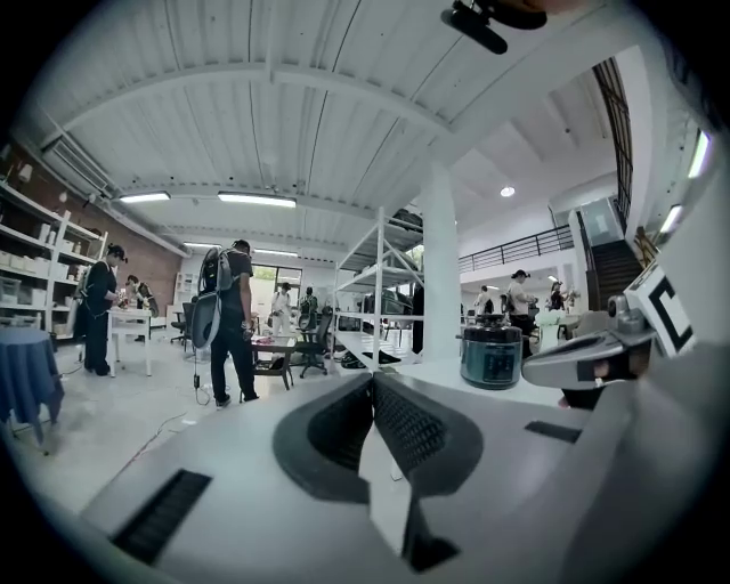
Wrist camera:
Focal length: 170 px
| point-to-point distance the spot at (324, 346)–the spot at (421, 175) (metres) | 2.83 |
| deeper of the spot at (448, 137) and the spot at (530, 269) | spot at (530, 269) |
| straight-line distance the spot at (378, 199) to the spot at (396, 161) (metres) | 0.85 |
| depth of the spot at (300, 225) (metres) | 3.67 |
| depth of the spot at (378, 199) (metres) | 2.71 |
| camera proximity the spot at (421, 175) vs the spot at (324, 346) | spot at (421, 175) |
